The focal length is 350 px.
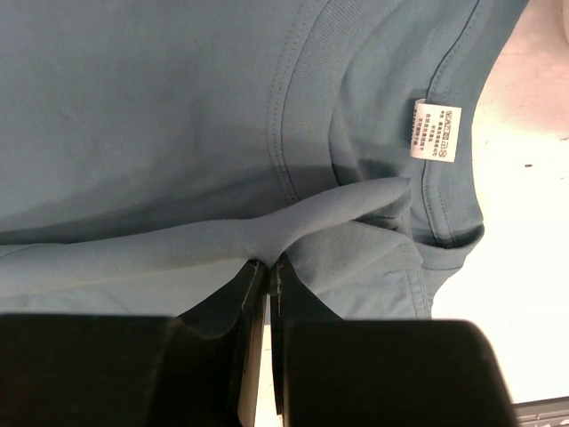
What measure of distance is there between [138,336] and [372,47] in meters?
0.154

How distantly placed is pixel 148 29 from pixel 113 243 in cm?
10.3

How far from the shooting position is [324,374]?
3.1 cm

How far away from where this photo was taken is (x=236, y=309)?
0.084 meters

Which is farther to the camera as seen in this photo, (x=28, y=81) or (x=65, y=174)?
(x=65, y=174)

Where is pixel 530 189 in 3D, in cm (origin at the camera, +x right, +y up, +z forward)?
(14.8, 1.7, 20.8)

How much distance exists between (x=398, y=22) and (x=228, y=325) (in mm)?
141

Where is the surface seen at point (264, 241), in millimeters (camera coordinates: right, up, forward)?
(-9, -10, 152)

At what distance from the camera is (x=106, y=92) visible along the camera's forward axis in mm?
145

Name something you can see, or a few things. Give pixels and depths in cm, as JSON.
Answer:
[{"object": "white label", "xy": [435, 129], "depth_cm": 15.9}, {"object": "collar", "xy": [302, 107], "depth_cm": 16.1}]

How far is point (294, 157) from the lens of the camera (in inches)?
6.88

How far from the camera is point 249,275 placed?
0.365 ft

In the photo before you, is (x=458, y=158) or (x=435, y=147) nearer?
(x=435, y=147)

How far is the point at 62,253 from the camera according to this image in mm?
180

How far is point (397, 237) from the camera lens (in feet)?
0.607

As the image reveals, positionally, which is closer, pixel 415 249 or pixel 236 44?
pixel 236 44

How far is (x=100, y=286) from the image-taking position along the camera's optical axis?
0.205 meters

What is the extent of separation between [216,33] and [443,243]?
0.176 m
